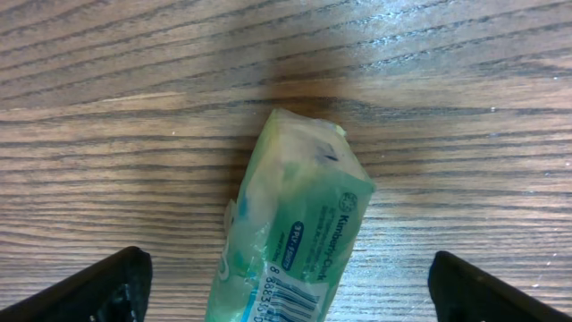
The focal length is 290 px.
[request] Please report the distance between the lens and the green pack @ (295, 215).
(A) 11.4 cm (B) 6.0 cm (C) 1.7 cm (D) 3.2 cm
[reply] B
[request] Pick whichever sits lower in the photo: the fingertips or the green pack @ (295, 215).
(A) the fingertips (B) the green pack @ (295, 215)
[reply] A
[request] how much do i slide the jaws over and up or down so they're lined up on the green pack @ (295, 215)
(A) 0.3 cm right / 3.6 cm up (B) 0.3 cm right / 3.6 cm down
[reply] A
